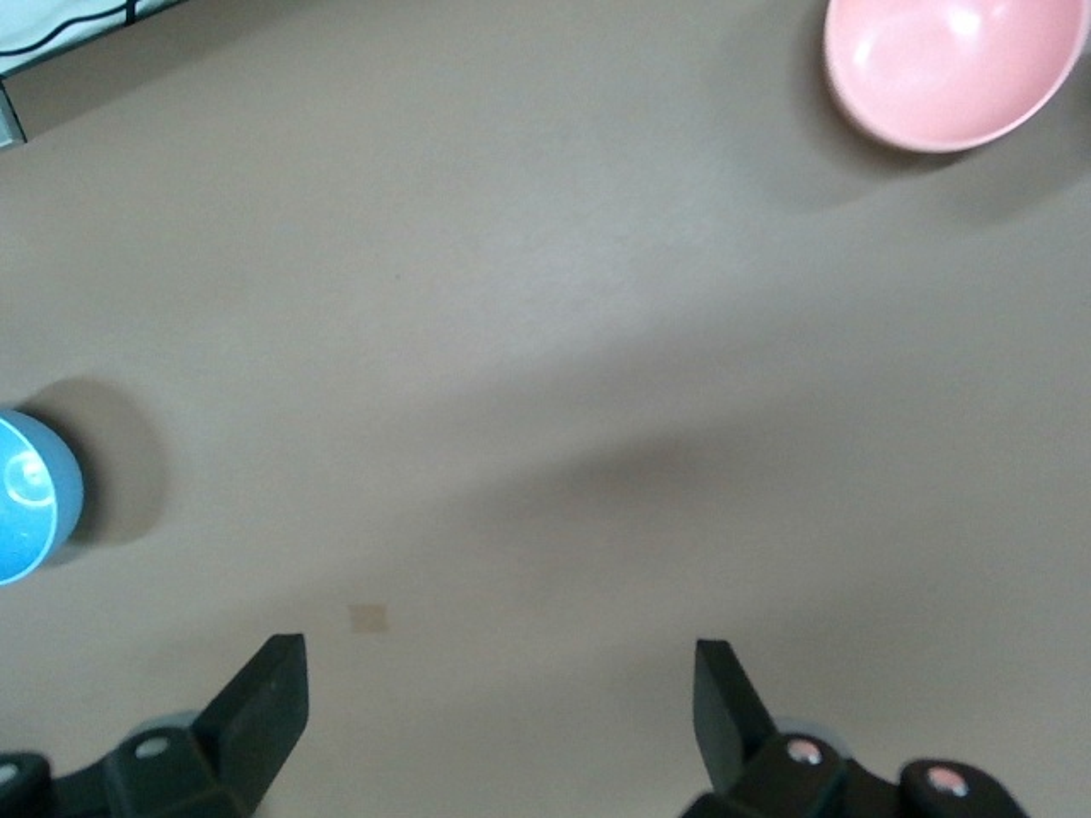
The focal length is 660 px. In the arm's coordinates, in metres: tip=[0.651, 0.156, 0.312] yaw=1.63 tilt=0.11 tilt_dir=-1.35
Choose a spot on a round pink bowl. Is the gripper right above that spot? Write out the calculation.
Round pink bowl: at (929, 75)
Spot straight below the gripper: (579, 436)
Gap right in the image ≈ 0.216 m
Gap up in the image ≈ 0.230 m
Image right, in the arm's axes = (cos(yaw), sin(yaw)) = (cos(1.63), sin(1.63)) = (-0.059, 0.998)
Image up, in the arm's axes = (-sin(yaw), cos(yaw)) = (-0.998, -0.059)
Move = gap right × image right + gap up × image up = 0.216 × (-0.059, 0.998) + 0.230 × (-0.998, -0.059) = (-0.242, 0.202) m
New position = tip + move = (0.651, 0.156) + (-0.242, 0.202) = (0.409, 0.358) m
Length of the move = √((-0.242)² + 0.202²) = 0.315 m
Lined up (within 0.02 m)? 0.315 ≥ 0.02, so no
